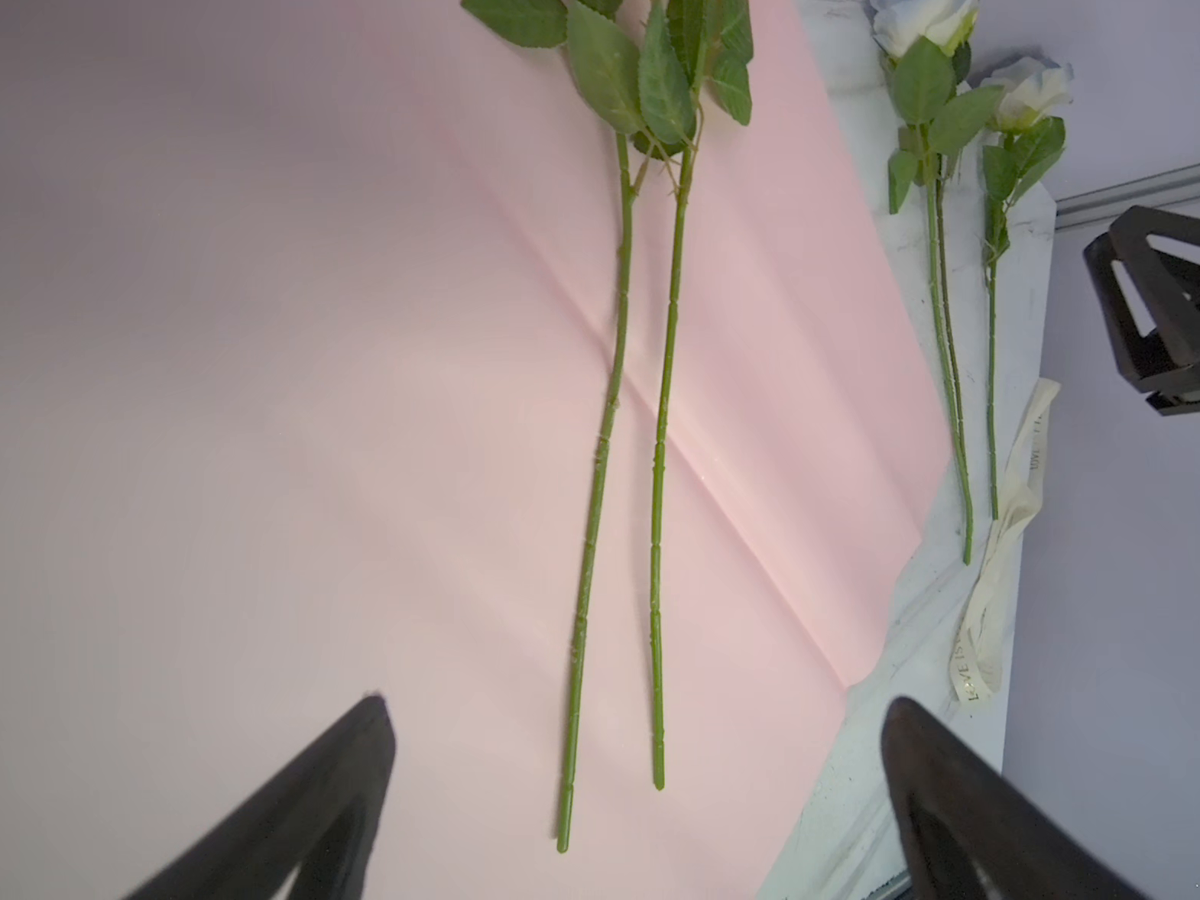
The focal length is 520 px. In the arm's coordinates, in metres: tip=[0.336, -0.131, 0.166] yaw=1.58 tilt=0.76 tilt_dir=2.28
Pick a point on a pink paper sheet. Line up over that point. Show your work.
Pink paper sheet: pixel (281, 357)
Going straight down, the gripper lands at: (424, 566)
Gap right in the image ≈ -0.049 m
Gap up in the image ≈ 0.077 m
Image right, in the arm's axes = (cos(yaw), sin(yaw)) = (cos(1.58), sin(1.58)) = (-0.009, 1.000)
Image up, in the arm's axes = (-sin(yaw), cos(yaw)) = (-1.000, -0.009)
Move = gap right · image right + gap up · image up = -0.049 · (-0.009, 1.000) + 0.077 · (-1.000, -0.009) = (-0.077, -0.050) m
New position = tip + move = (0.336, -0.131) + (-0.077, -0.050) = (0.259, -0.181) m
Distance to move = √((-0.077)² + (-0.050)²) = 0.092 m
Lined up before moving (within 0.02 m)? 0.092 ≥ 0.02, so no
